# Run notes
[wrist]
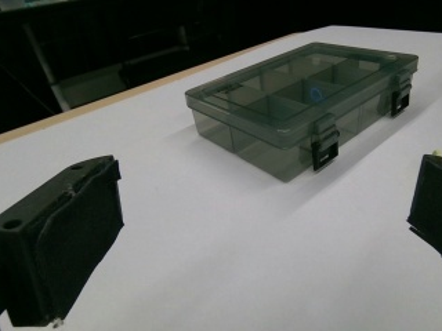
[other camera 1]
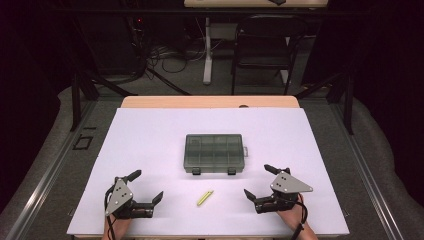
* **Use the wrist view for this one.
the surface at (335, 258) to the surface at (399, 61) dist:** 22.2 centimeters
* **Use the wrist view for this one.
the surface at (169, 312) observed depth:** 15.9 centimeters
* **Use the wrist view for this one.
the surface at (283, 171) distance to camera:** 22.3 centimeters
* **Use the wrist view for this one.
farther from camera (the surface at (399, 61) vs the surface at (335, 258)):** the surface at (399, 61)
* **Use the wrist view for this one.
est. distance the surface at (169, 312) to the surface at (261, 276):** 5.3 centimeters
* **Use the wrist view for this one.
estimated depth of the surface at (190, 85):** 45.2 centimeters
